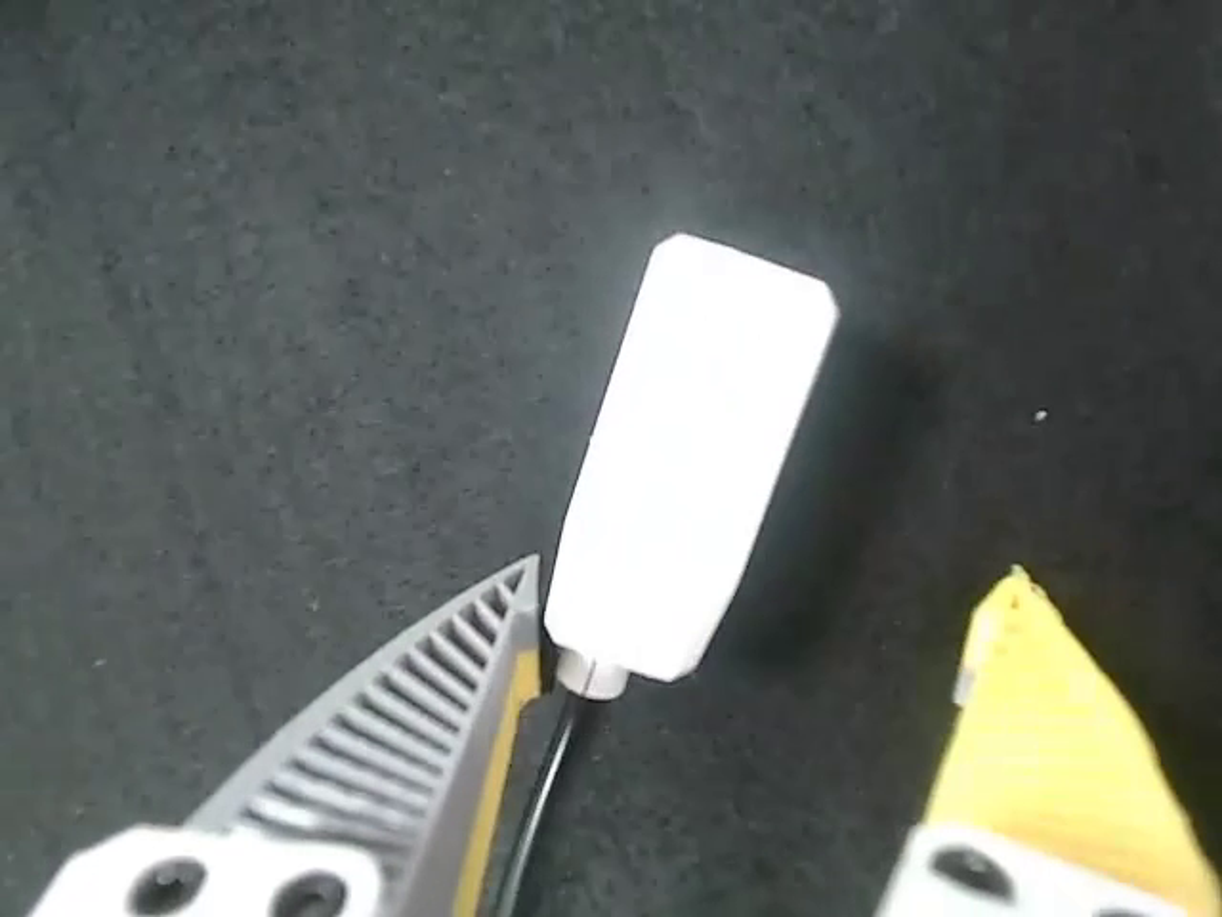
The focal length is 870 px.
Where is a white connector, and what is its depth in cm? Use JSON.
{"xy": [728, 335], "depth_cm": 9.9}
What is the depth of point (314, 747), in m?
0.090
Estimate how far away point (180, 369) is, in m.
0.133
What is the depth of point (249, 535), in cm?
13.2
